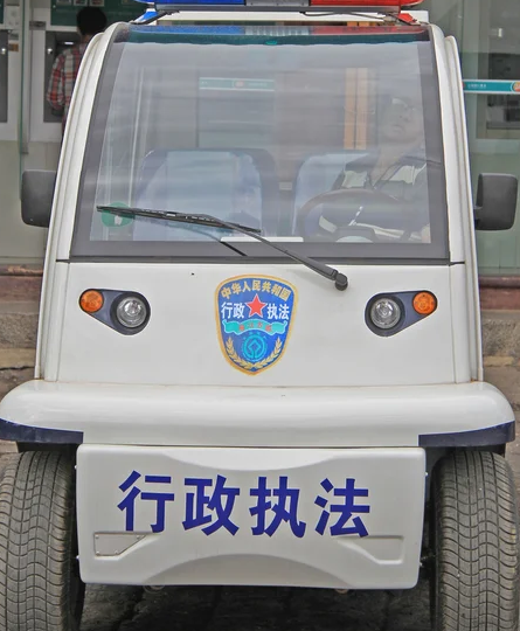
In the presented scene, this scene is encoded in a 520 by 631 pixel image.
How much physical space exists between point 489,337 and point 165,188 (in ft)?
17.8

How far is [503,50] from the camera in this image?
397 inches

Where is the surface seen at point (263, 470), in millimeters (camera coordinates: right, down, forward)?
(10, 439, 3977)

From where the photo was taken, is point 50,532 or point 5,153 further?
point 5,153

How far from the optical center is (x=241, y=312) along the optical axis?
166 inches

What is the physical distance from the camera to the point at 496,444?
4046mm

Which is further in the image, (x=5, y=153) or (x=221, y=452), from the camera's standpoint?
(x=5, y=153)

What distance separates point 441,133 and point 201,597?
6.30 feet

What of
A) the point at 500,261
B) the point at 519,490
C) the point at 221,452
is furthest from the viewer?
the point at 500,261

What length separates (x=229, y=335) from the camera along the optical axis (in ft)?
13.8

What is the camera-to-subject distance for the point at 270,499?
399 centimetres

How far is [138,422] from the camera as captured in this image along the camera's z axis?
401cm

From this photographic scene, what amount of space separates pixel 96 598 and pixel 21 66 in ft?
22.2

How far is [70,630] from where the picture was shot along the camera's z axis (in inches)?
169

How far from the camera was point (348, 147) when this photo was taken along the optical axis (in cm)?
454

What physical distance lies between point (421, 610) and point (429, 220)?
1495 mm

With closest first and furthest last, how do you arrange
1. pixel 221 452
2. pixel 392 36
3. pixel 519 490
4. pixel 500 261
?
pixel 221 452 < pixel 392 36 < pixel 519 490 < pixel 500 261

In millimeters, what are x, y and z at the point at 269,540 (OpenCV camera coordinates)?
(27, 645, 4024)

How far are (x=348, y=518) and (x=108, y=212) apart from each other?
1.23 meters

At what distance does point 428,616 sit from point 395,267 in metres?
1.38

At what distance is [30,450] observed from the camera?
14.2 feet

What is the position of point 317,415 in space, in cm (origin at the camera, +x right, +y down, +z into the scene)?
(16, 29, 400)
